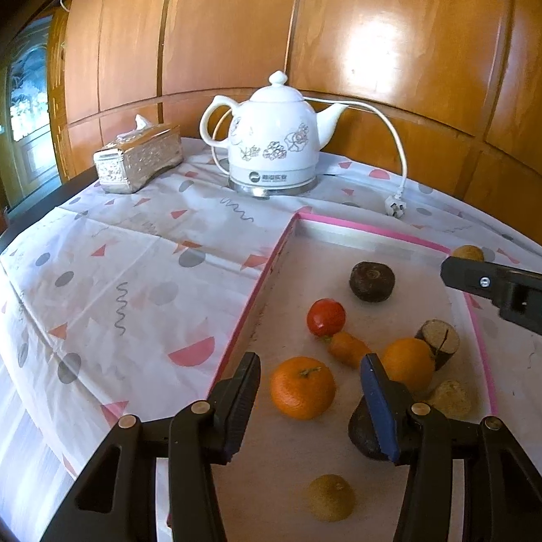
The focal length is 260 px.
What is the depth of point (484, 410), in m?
0.14
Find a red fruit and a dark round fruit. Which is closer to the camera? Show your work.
Red fruit: at (326, 317), depth ≈ 18.3 cm
Dark round fruit: at (372, 281), depth ≈ 21.6 cm
Comparison: 18.3 < 21.6
Answer: red fruit
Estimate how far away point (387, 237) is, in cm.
27.4
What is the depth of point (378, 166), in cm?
44.6
